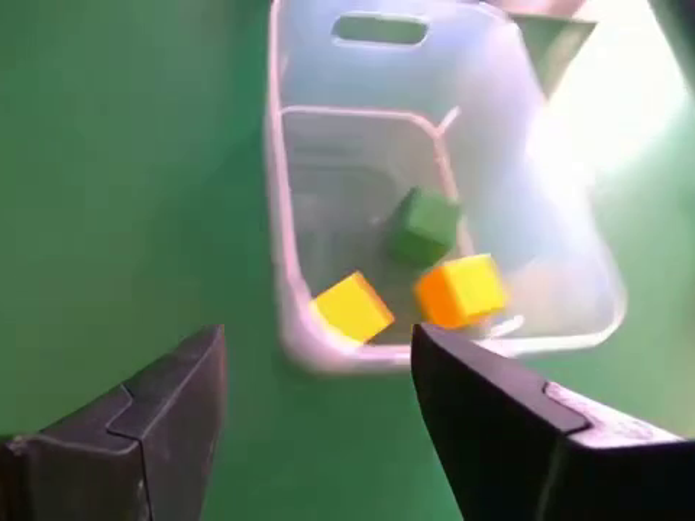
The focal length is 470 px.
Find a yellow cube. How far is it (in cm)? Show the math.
Position in the image: (349, 304)
Endpoints: (334, 285), (372, 334)
Apparent size = √((372 − 334)² + (334 − 285)²) = 62 px
Physical size ≈ 2.9 cm
Depth = focal length × physical size ÷ apparent size = 470 × 2.9 ÷ 62 = 22.0 cm
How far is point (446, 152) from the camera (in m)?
0.32
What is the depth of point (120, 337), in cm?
23.3
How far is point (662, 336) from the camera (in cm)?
28.9
